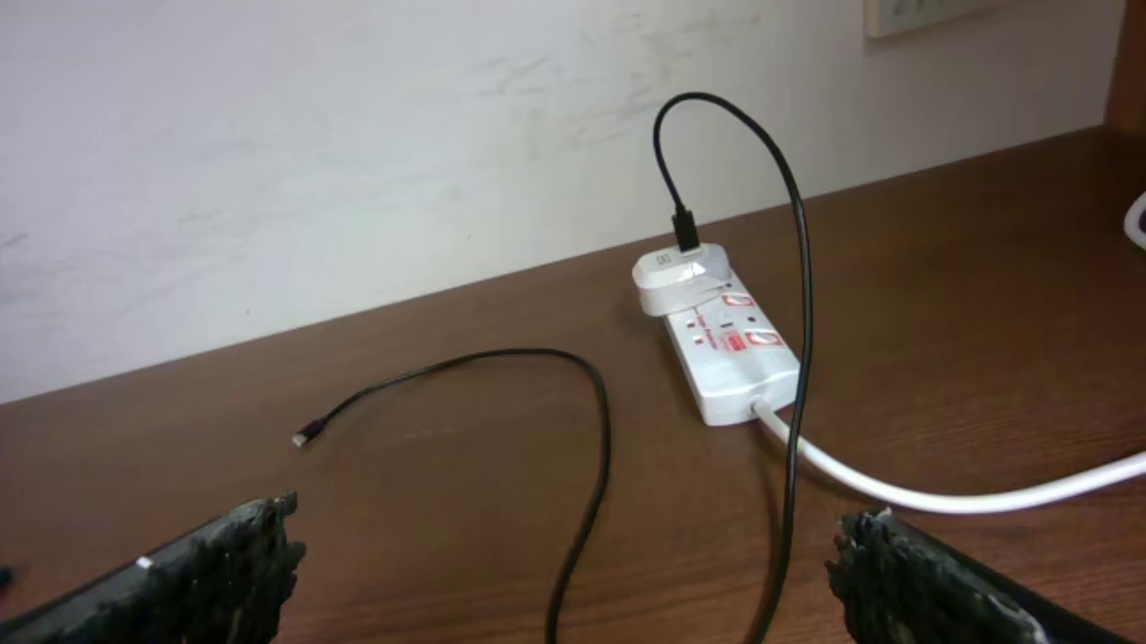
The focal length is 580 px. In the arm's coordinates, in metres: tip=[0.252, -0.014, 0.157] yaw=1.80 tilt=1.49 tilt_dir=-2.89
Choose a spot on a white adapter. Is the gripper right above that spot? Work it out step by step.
White adapter: pixel (738, 358)
Where the gripper would land: below the image
Error right in the image ≈ 0.069 m
Error up in the image ≈ 0.239 m
Image right, in the arm's axes = (cos(yaw), sin(yaw)) = (cos(1.80), sin(1.80)) = (-0.227, 0.974)
Image up, in the arm's axes = (-sin(yaw), cos(yaw)) = (-0.974, -0.227)
Move = error right × image right + error up × image up = 0.069 × (-0.227, 0.974) + 0.239 × (-0.974, -0.227) = (-0.248, 0.013) m
New position = tip + move = (0.252, -0.014) + (-0.248, 0.013) = (0.004, -0.001) m
Distance to move = √((-0.248)² + 0.013²) = 0.248 m
Lined up (within 0.02 m)? 0.248 ≥ 0.02, so no
